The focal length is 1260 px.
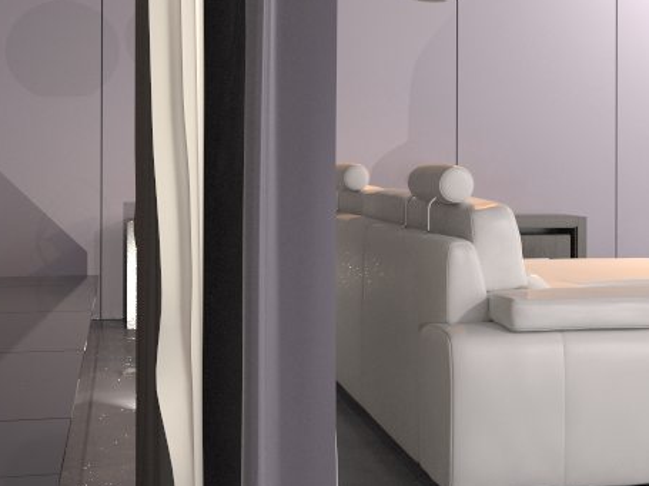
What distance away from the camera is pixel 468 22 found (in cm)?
730

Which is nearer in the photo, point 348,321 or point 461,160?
point 348,321

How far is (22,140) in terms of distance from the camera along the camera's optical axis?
22.8ft

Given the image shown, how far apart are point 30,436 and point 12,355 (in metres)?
1.16

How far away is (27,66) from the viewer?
6.94m

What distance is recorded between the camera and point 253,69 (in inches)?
54.4

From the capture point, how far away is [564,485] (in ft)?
10.2

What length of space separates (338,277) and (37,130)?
2982mm

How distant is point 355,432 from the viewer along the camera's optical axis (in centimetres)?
410

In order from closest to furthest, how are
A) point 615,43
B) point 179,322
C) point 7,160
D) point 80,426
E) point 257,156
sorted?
point 179,322, point 257,156, point 80,426, point 7,160, point 615,43

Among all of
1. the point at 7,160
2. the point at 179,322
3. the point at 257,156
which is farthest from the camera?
the point at 7,160

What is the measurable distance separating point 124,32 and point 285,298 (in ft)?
19.0

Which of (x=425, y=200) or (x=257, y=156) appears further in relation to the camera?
(x=425, y=200)

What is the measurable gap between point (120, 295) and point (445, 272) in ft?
13.6

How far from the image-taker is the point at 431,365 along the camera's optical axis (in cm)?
318

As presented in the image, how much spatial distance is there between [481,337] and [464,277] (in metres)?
0.20

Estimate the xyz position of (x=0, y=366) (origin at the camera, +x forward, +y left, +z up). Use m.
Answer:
(3.61, 0.88, -0.33)

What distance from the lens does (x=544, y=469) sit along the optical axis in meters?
3.08

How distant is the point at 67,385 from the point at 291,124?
2.05 m

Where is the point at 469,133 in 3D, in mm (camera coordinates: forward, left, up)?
(7341, -851, 642)

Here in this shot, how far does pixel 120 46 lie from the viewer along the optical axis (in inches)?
276

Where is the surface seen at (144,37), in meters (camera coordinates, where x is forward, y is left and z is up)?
(2.06, 0.29, 0.33)

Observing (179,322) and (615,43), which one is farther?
(615,43)
